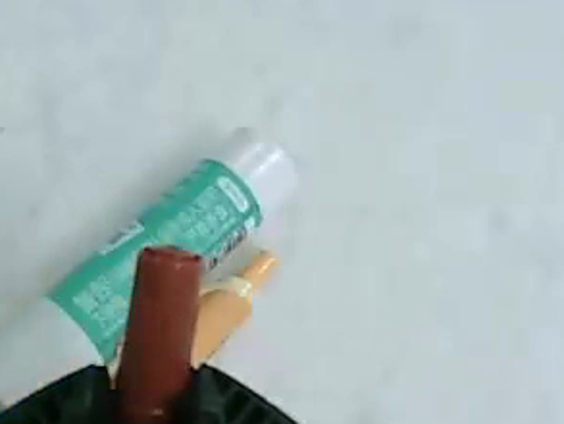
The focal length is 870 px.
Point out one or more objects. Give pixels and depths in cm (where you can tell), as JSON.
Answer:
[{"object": "white-and-teal tube", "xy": [156, 238]}, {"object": "brown pen", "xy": [156, 313], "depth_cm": 12.8}]

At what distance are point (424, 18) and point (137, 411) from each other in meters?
0.156

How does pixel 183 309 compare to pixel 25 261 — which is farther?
pixel 25 261

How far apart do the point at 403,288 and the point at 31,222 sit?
92mm

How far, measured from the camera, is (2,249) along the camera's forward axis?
19.7 cm

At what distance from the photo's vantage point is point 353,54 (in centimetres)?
23.7

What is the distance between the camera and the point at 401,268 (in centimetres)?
21.9

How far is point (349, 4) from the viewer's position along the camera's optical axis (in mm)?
242

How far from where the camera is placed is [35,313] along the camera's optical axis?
0.599 feet

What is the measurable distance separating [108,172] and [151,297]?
88 millimetres

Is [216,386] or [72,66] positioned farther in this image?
[72,66]

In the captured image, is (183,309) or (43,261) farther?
(43,261)

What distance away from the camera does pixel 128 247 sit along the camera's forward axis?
190 mm

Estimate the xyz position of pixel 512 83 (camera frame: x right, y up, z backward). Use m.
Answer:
(0.061, 0.034, -0.245)

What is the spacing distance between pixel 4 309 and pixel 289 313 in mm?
67

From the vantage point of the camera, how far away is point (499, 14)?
9.92 inches

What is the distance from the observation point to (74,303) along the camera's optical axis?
183 millimetres

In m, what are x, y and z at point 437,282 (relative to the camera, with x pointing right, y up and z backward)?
(0.038, -0.018, -0.220)
